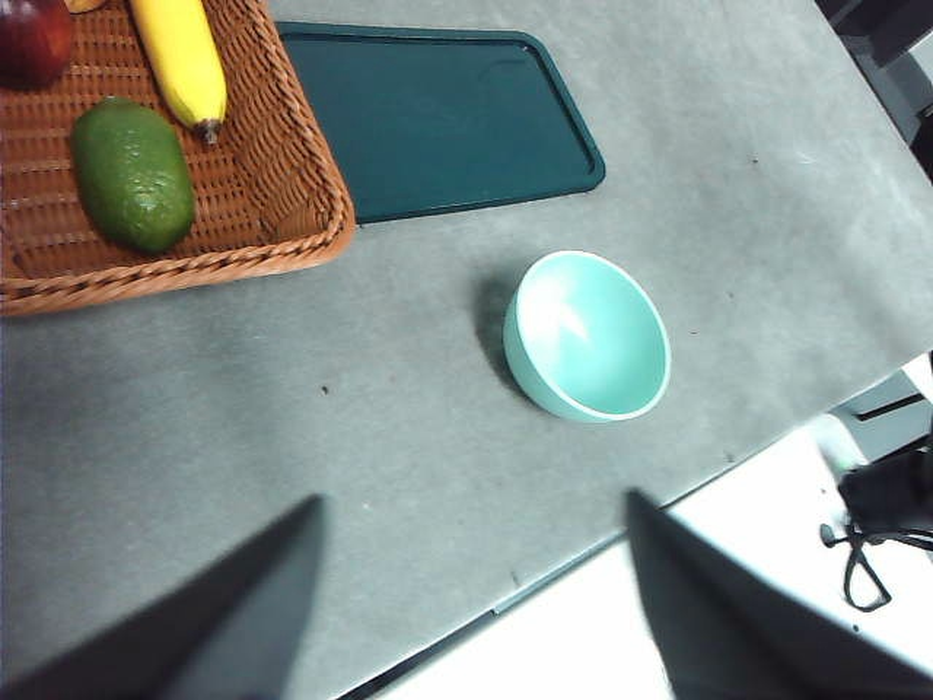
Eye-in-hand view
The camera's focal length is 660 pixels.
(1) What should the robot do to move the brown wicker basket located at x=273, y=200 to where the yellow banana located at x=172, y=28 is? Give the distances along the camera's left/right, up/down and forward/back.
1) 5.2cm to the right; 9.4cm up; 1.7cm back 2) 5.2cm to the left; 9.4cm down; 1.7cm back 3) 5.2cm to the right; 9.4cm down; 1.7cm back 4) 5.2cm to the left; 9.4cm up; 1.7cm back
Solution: 4
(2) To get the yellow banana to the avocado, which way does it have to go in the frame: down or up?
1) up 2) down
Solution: 2
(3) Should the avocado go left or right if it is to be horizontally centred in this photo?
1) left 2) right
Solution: 2
